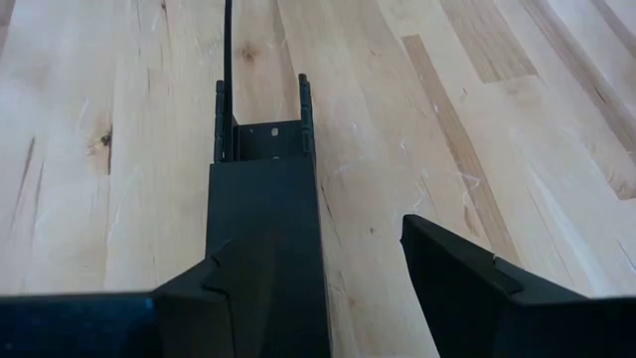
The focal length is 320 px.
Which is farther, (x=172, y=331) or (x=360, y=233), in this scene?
(x=360, y=233)

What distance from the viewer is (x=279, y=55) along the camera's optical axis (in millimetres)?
248

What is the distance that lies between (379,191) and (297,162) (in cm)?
6.8

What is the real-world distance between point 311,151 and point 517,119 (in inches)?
6.03

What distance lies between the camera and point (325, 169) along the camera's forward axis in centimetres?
20.7

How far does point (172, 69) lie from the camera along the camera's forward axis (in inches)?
9.62

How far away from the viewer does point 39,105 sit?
232 mm

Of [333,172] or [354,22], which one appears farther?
[354,22]

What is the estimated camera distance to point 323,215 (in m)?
0.20

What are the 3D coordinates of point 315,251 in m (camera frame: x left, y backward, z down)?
(0.000, -0.138, 0.031)

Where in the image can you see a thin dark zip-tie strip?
[228, 50]

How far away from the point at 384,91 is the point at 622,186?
0.523 feet

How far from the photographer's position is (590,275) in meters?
0.18

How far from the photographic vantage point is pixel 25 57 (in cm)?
25.3

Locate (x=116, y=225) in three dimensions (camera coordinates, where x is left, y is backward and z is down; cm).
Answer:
(12.0, -19.3, 2.8)

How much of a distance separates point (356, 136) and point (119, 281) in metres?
0.17

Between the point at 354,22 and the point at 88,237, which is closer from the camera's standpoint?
the point at 88,237

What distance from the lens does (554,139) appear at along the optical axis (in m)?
0.21
